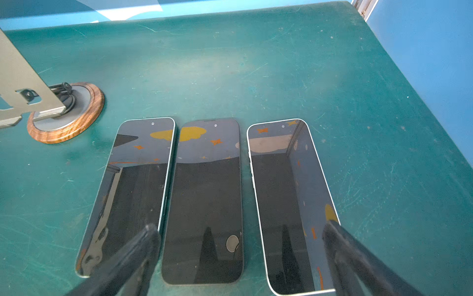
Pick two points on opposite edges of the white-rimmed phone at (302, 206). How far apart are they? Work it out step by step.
Physical span ≈ 7.1 cm
Edge pixels: (258, 213), (332, 202)
Apparent span = √((332 - 258)² + (213 - 202)²) = 75 px
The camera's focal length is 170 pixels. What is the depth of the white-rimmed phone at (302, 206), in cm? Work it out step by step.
Distance from the camera = focal length · physical span / apparent span = 170 · 7.1 / 75 = 16.1 cm
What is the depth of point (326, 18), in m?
0.30
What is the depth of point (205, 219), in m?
0.16
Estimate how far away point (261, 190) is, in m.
0.17
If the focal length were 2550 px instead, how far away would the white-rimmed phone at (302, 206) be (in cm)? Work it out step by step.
Distance from the camera = focal length · physical span / apparent span = 2550 · 7.1 / 75 = 241.4 cm
